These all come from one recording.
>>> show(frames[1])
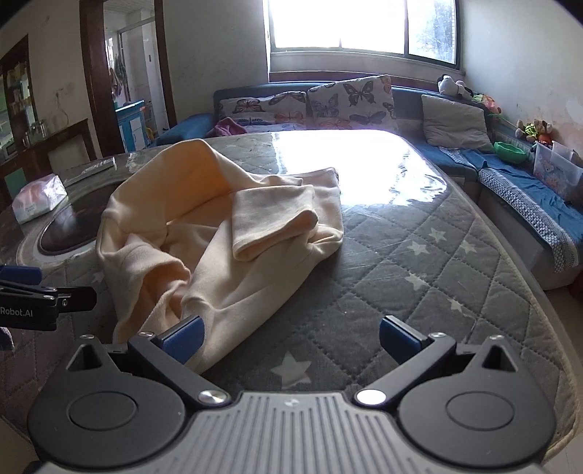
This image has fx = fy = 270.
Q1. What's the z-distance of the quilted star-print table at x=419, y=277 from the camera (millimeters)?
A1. 216

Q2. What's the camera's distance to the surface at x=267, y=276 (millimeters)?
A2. 202

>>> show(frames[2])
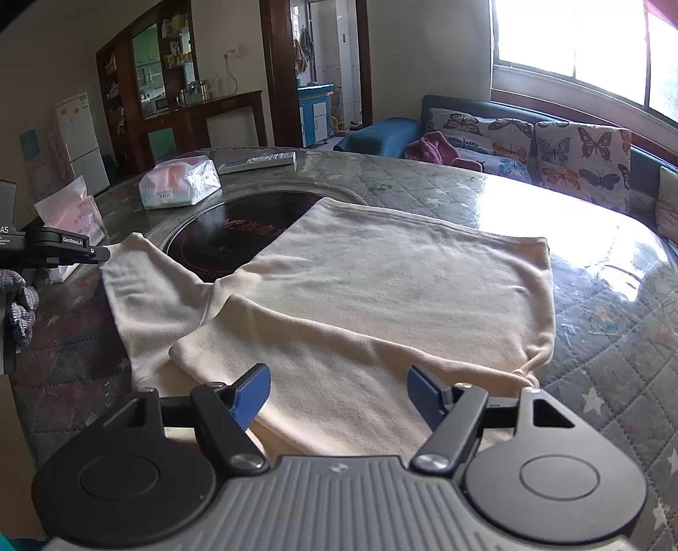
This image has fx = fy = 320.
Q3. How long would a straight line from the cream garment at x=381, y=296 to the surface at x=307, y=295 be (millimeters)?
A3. 60

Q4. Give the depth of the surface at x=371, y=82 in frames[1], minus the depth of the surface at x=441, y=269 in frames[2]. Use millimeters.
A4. 1291

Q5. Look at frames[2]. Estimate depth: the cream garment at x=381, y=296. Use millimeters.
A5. 248

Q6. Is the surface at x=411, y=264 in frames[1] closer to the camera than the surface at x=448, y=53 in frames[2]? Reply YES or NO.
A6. YES.

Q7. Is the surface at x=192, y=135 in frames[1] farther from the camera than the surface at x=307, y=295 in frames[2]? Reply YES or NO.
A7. YES.

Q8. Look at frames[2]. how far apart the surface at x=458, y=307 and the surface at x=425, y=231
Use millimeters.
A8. 119

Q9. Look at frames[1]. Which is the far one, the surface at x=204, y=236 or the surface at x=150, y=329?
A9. surface at x=204, y=236

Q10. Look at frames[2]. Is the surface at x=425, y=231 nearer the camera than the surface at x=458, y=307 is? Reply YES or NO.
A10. NO.

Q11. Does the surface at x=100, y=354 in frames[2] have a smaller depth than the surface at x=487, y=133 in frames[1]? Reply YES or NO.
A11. YES.

